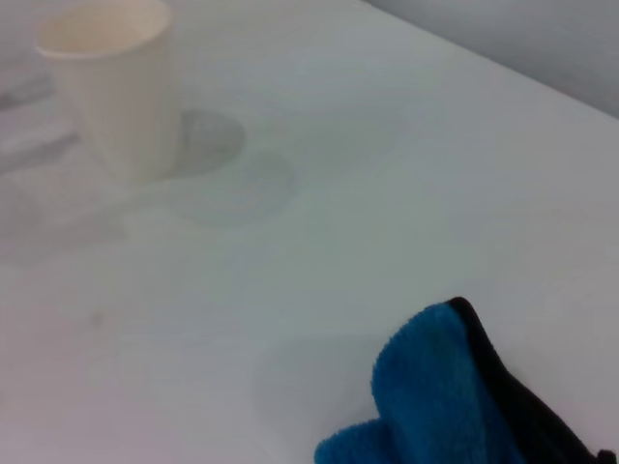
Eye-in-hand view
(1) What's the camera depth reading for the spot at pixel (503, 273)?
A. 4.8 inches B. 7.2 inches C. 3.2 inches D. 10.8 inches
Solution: D
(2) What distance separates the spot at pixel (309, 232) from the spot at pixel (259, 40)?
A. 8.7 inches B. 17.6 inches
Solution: A
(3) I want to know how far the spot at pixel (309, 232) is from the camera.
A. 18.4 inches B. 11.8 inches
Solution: B
